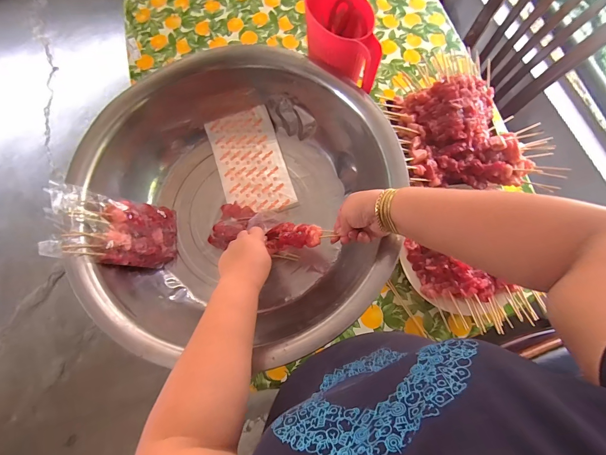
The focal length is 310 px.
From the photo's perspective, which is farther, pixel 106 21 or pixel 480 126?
pixel 106 21

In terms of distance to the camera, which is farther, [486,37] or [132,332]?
[486,37]

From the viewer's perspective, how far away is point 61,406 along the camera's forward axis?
120.5cm

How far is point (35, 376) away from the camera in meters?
1.266

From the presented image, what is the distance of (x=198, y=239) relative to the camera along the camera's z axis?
66.7 cm

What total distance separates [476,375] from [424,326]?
428 millimetres

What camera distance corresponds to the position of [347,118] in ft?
2.021

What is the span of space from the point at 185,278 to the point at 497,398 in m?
0.584

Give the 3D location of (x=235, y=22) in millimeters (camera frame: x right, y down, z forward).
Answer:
(-183, -551, 826)

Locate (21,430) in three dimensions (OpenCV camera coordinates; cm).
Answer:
(-112.0, 80.4, 121.3)

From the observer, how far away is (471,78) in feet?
2.135

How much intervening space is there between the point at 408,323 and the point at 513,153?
39.9 cm

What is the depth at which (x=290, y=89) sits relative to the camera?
2.209 feet

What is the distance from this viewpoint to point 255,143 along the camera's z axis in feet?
2.370

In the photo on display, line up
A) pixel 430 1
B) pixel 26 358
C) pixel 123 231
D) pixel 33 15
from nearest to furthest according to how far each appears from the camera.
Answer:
1. pixel 123 231
2. pixel 430 1
3. pixel 26 358
4. pixel 33 15

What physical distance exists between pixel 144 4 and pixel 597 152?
4.510 ft

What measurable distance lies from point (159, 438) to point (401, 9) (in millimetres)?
1054

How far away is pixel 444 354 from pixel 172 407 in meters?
0.274

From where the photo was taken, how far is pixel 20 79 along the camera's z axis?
1.558m

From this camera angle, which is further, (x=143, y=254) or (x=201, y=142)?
(x=201, y=142)

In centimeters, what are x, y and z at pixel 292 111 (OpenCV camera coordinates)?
(-2.5, -26.4, 69.9)

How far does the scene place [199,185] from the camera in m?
0.705

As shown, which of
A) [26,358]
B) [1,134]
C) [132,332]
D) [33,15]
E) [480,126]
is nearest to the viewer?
[132,332]
